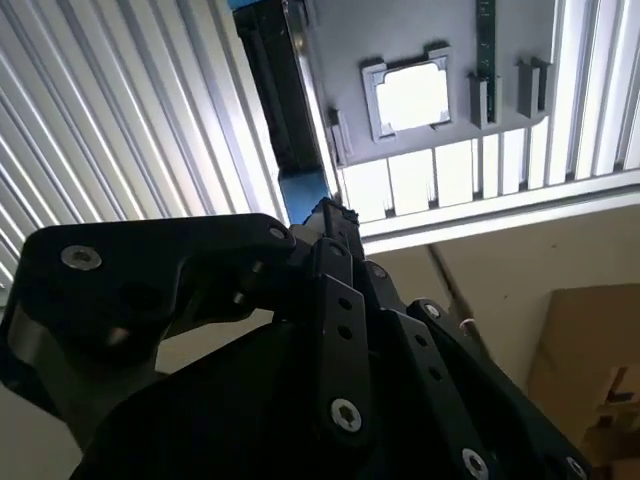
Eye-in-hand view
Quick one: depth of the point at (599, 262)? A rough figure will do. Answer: 50 in
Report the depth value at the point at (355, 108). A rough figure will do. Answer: 12 in
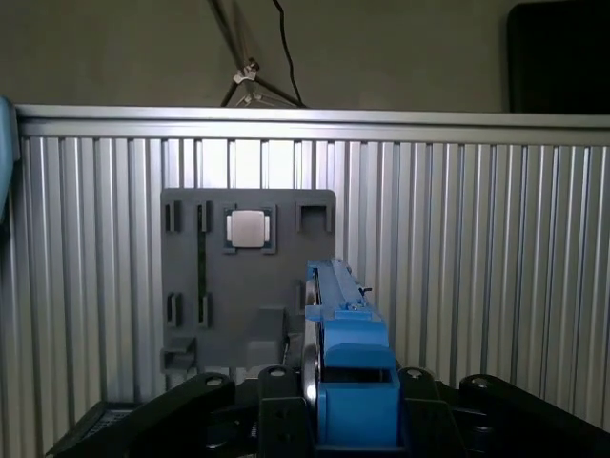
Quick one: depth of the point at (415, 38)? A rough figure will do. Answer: 48 in
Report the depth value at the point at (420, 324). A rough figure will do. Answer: 18 in
